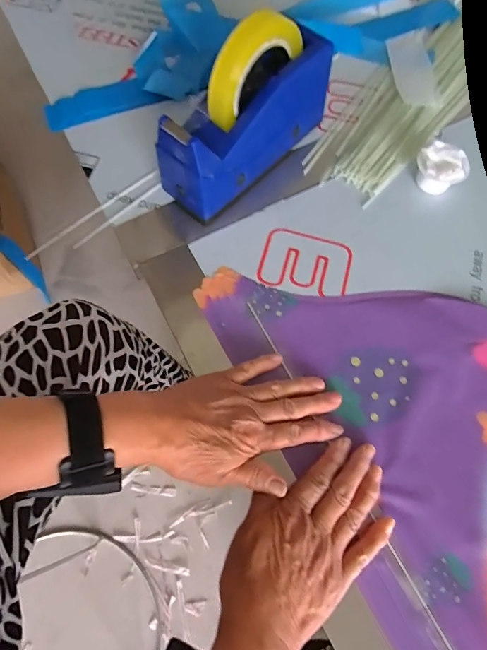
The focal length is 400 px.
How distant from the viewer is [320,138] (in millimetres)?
477

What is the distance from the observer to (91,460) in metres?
0.264

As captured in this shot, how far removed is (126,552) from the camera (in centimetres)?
71.5

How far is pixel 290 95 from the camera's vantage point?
400 mm

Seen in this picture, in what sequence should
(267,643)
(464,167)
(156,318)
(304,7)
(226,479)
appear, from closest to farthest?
1. (267,643)
2. (226,479)
3. (464,167)
4. (304,7)
5. (156,318)

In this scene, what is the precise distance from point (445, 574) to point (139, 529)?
1.878 feet

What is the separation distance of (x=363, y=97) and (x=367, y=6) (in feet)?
0.563

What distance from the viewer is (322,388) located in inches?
14.21

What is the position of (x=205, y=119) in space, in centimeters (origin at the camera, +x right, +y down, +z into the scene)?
(-3.5, -18.9, 36.3)

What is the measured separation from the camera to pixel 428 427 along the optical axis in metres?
0.354

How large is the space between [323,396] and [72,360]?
22.6 cm

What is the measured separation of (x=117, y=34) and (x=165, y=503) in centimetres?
76.0

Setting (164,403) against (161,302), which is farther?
(161,302)

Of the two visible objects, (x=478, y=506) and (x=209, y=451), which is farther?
(x=478, y=506)

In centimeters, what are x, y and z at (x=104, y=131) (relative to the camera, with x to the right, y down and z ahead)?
(-16.9, -23.6, 48.3)

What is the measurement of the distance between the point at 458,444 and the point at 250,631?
0.745 ft

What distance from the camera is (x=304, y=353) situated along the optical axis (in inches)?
14.91

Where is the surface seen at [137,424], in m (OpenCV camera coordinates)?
(-0.075, 0.071, 0.283)

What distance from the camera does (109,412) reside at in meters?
0.278

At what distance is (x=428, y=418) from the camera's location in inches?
14.05

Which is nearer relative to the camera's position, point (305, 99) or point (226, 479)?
point (226, 479)

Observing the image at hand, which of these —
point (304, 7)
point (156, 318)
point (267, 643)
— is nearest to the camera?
point (267, 643)

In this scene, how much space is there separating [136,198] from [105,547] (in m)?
0.621
